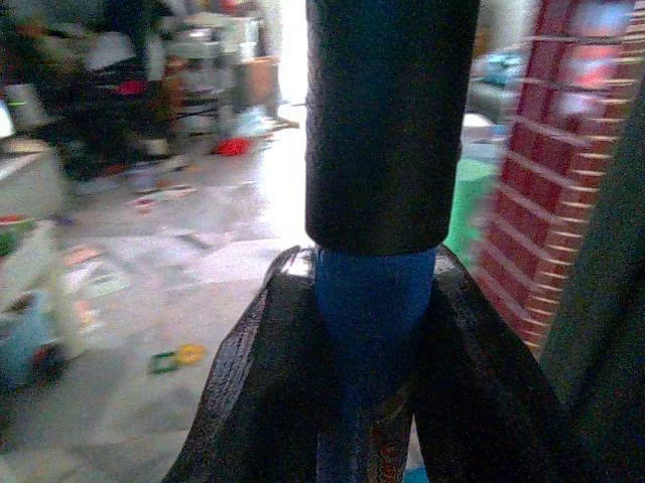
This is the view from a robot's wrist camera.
Query: Say the depth of the spot at pixel 629,227. (Unit: cm) Tell me briefly.
Result: Looks like 47.4 centimeters.
Query: Does the camera see the spot at pixel 406,369 at a greater distance than the spot at pixel 618,123?
Result: no
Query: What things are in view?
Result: A black and blue cylindrical object between dark gripper fingers, a cluttered room with items scattered on the floor, and a red brick-patterned surface on the right.
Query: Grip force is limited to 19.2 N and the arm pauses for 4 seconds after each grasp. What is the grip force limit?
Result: 19.2 N
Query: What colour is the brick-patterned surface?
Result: Dark red with pale lines
Query: i need the depth for the point seen at 371,312
(Unit: cm) Answer in a sentence.
Result: That's 6.5 centimeters.
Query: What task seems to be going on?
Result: The gripper seems to be holding a cylindrical object in a cluttered room, but the wider task isn't clear.
